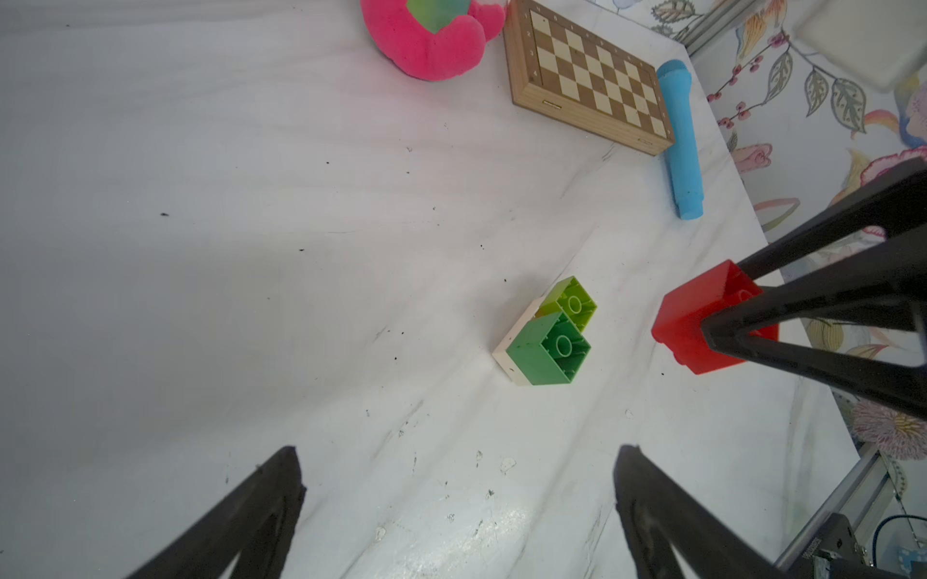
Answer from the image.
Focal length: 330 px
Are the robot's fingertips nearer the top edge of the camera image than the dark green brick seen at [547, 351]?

No.

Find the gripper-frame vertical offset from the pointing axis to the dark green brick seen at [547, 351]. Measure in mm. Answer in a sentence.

In the gripper's own frame, the vertical correction needed to align with the dark green brick seen at [547, 351] is 38 mm down.

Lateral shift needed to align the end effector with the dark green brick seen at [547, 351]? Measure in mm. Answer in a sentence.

The TCP must translate sideways to align with the dark green brick seen at [547, 351], by 55 mm right.

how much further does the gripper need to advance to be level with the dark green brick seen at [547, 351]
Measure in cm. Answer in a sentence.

The fingertips would come level with the dark green brick seen at [547, 351] after a forward move of 9.9 cm.

